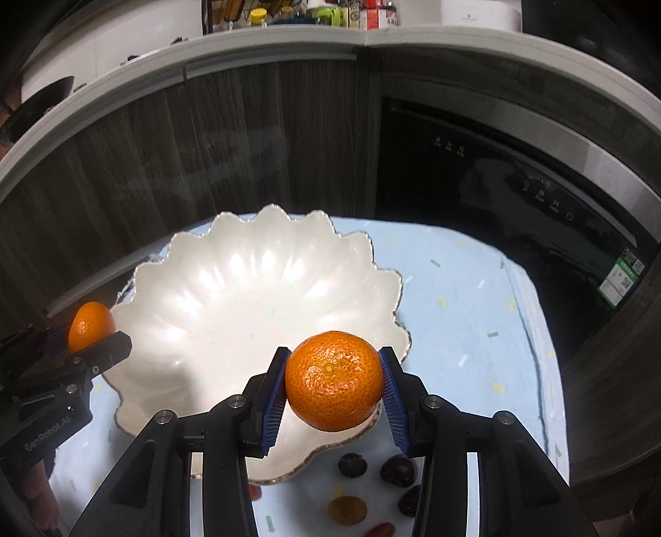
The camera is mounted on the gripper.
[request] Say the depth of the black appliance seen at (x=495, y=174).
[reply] approximately 0.320 meters
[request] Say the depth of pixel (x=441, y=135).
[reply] approximately 0.377 meters
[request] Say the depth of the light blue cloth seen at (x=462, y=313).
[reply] approximately 0.259 meters
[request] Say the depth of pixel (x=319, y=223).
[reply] approximately 0.277 meters
